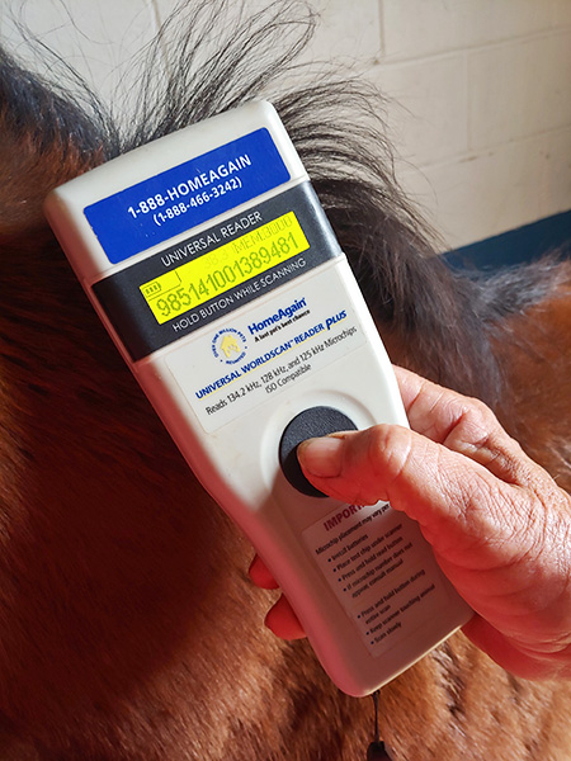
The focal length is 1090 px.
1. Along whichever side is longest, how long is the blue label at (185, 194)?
0.061 meters
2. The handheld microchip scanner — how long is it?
0.188 meters
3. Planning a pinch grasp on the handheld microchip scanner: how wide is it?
0.074 meters
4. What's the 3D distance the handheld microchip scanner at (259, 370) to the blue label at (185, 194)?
0.061 meters
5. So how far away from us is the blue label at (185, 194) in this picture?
0.338 meters
